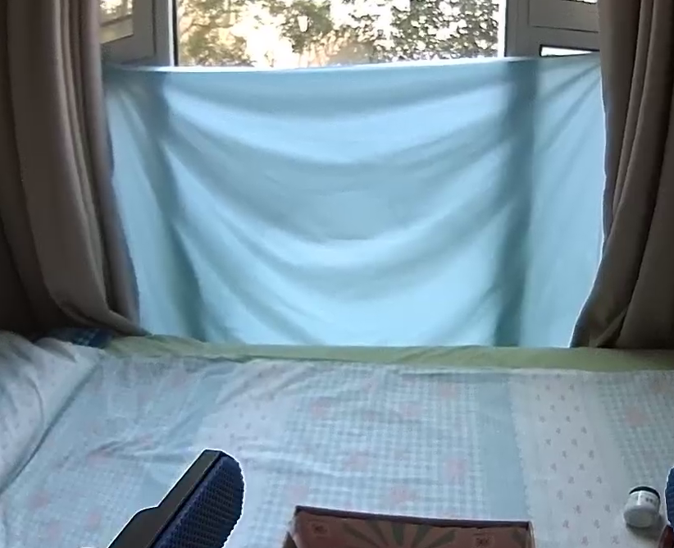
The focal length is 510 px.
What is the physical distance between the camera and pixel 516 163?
1.110 meters

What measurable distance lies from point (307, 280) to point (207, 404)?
452mm

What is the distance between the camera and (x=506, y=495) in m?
0.707

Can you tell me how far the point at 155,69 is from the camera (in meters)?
1.208

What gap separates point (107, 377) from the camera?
3.680ft

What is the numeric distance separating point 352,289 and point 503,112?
1.901 feet

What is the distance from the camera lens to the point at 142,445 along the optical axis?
2.986ft

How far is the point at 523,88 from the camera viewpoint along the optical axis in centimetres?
104.3

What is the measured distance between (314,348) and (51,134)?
2.709 ft

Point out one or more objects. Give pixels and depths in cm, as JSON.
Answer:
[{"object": "bed", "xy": [375, 419], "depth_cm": 91.5}, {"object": "white jar", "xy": [644, 507], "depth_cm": 57.6}]

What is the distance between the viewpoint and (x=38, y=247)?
1.145 meters

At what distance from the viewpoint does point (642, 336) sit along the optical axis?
997mm

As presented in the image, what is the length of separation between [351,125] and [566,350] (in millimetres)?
719

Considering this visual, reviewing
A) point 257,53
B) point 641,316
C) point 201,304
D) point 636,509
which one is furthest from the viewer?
point 201,304

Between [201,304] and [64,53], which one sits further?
[201,304]

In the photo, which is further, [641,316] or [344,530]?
[641,316]

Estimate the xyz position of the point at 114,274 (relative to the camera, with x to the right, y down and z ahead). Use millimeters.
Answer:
(-639, -9, 1340)

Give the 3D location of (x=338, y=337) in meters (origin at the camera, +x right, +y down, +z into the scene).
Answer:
(0.002, 0.171, 1.375)
